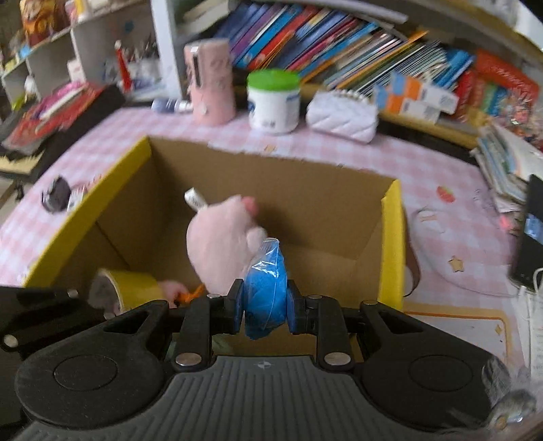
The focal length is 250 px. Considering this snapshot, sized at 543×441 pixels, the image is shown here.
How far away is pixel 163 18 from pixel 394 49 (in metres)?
0.482

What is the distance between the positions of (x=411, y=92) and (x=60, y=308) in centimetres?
59.1

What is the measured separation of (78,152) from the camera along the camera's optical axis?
452mm

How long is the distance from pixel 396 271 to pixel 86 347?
0.150 metres

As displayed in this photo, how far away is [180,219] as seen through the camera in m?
0.307

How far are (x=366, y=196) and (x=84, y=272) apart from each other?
25.6 cm

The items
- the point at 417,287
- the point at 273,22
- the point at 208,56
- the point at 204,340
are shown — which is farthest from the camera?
the point at 273,22

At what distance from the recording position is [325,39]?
0.412 meters

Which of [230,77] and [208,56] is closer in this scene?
[208,56]

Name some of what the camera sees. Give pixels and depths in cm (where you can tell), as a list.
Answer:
- phone (529, 237)
- yellow tape roll (132, 288): 17.0 cm
- blue plastic packet (266, 288): 11.8 cm
- box (394, 237): 15.2 cm
- plush (217, 251): 20.5 cm

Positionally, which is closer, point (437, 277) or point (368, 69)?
point (437, 277)

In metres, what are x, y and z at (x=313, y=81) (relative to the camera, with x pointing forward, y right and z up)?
(0.497, 0.117, 0.322)

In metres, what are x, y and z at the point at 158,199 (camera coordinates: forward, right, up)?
(0.276, -0.119, 0.029)

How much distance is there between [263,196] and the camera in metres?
0.240

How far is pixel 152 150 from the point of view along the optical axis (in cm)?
23.7

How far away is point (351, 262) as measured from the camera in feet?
0.872

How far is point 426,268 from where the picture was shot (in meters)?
0.259

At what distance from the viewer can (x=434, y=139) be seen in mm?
431
